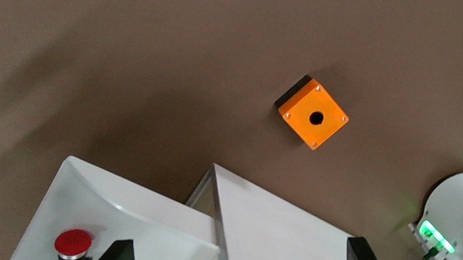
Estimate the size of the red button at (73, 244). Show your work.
True span ≈ 3.3 cm
Opposite edges: (73, 229), (73, 259)
Apparent span = 259 - 229 = 30 px
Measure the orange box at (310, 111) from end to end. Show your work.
True span ≈ 9.5 cm
Opposite edges: (291, 89), (331, 134)
Apparent span = √((331 - 291)² + (134 - 89)²) = 60 px
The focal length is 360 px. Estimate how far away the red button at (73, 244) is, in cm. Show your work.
Depth = focal length · true span / apparent span = 360 · 3.3 / 30 = 39.6 cm
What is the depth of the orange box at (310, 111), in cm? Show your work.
Depth = focal length · true span / apparent span = 360 · 9.5 / 60 = 57.0 cm
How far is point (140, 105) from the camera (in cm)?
55.0
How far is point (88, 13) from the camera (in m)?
0.49
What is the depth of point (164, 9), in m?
0.51
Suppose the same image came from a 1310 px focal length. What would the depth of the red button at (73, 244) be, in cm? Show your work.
Depth = focal length · true span / apparent span = 1310 · 3.3 / 30 = 144.1 cm
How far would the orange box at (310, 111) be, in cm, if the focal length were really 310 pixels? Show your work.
Depth = focal length · true span / apparent span = 310 · 9.5 / 60 = 49.1 cm
